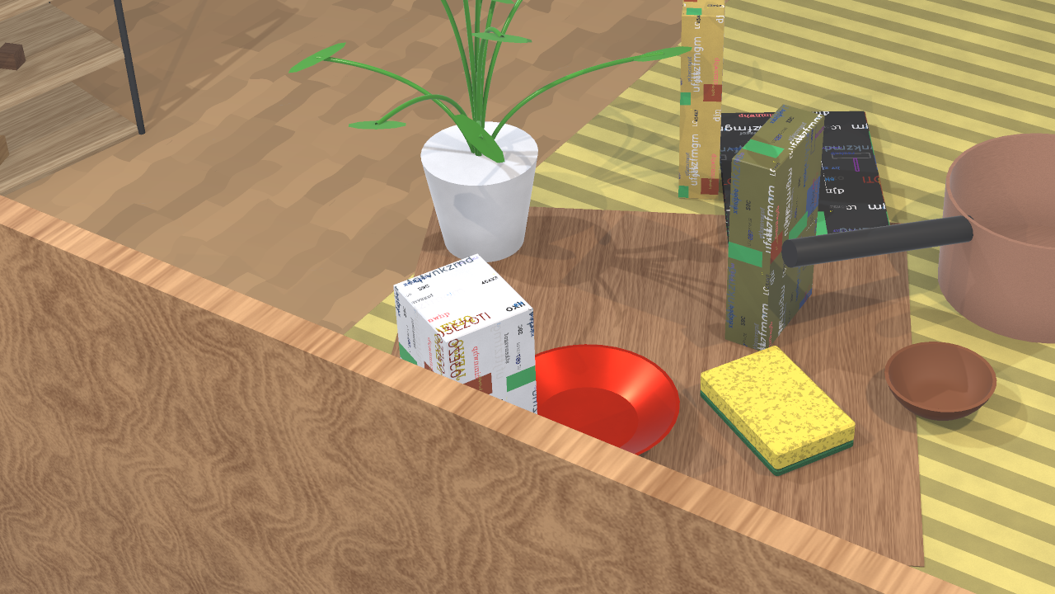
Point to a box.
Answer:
(770, 220)

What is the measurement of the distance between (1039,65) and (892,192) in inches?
11.04

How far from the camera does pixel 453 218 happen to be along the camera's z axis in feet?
5.309

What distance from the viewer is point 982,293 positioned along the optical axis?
1.536m

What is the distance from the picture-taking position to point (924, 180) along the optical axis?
1.728 m

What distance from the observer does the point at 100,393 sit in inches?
42.17

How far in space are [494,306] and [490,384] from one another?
0.179ft

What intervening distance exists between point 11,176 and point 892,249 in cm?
183.9

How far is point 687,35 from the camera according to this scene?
1.615m

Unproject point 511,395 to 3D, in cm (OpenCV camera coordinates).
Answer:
(-1.1, 6.8, 130.1)

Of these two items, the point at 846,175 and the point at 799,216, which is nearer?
the point at 799,216

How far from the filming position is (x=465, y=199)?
1.595m

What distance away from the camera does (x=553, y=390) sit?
59.01 inches

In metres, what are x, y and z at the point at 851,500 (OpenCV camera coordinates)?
(0.239, 0.150, 1.397)

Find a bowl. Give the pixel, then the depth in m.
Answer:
(940,379), 1.496 m

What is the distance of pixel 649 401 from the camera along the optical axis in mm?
1477

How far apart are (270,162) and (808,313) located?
5.105 ft

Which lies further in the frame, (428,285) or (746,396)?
(746,396)

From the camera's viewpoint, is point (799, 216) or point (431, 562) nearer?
point (431, 562)
